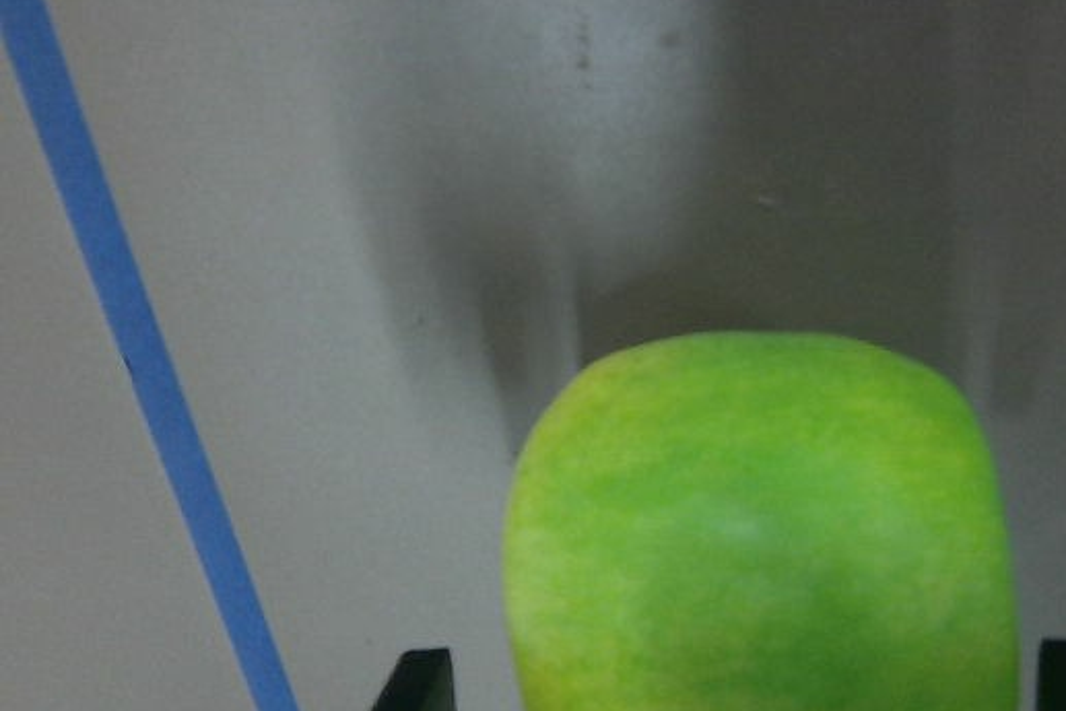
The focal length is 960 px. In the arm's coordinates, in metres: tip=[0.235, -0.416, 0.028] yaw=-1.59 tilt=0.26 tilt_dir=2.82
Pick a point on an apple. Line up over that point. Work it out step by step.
Apple: pixel (757, 571)
Spot straight below the gripper: (741, 546)
Gap right in the picture ≈ 0.002 m
Gap up in the picture ≈ 0.044 m (measured in the arm's xy plane; from this camera angle, the point appears below the landing spot)
Picture right, in the arm's axes = (cos(yaw), sin(yaw)) = (cos(-1.59), sin(-1.59)) = (-0.019, -1.000)
Picture up, in the arm's axes = (-sin(yaw), cos(yaw)) = (1.000, -0.019)
Move = gap right × picture right + gap up × picture up = 0.002 × (-0.019, -1.000) + 0.044 × (1.000, -0.019) = (0.044, -0.003) m
Goal = tip + move = (0.235, -0.416) + (0.044, -0.003) = (0.279, -0.419) m
Length of the move = √(0.044² + (-0.003)²) = 0.044 m
Lined up to begin with (within 0.02 m)? 0.044 ≥ 0.02, so no
